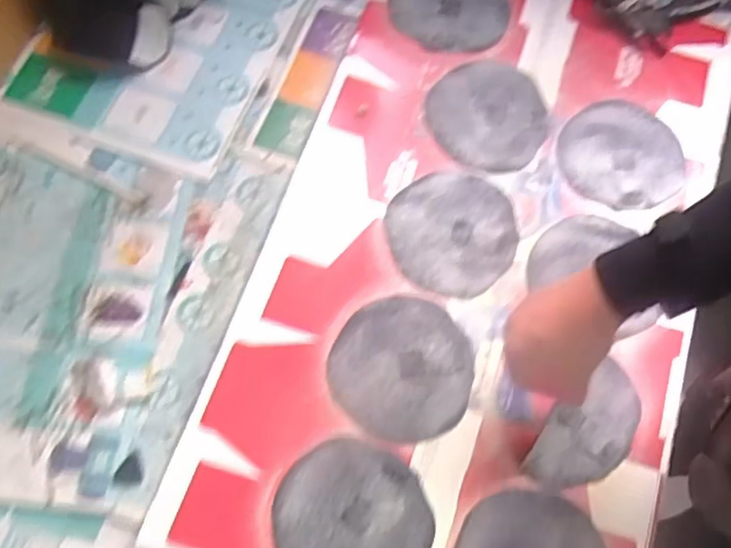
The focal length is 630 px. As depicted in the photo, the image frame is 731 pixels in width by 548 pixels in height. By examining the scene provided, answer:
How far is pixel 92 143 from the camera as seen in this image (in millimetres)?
790

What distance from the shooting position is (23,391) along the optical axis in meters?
0.68

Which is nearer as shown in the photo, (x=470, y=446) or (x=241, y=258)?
(x=470, y=446)

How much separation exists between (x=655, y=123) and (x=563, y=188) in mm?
154

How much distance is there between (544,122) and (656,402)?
0.35 metres

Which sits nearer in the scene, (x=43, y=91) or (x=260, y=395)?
(x=260, y=395)

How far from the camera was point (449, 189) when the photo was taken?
0.73 m

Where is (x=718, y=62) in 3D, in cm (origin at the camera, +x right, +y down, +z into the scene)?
(46.4, -27.7, 78.2)

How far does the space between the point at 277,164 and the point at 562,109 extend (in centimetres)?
34.9

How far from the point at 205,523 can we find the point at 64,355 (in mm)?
231

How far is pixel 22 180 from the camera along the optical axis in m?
0.77

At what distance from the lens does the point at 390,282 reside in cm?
68.0

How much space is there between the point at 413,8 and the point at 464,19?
0.07 m

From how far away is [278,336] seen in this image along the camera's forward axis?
671 millimetres

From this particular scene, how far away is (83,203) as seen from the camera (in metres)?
0.76

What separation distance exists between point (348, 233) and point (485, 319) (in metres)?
0.18

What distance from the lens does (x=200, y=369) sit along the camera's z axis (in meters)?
0.67

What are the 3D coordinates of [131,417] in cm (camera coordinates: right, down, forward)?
(-22.8, 14.4, 65.8)

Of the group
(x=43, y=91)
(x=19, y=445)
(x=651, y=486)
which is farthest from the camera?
(x=43, y=91)

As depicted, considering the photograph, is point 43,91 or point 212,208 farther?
point 43,91

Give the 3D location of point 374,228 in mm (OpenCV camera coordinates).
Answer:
(14, -50, 707)

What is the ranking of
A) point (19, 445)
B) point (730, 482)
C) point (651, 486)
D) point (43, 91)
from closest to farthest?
1. point (730, 482)
2. point (651, 486)
3. point (19, 445)
4. point (43, 91)

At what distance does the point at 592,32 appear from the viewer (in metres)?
0.81
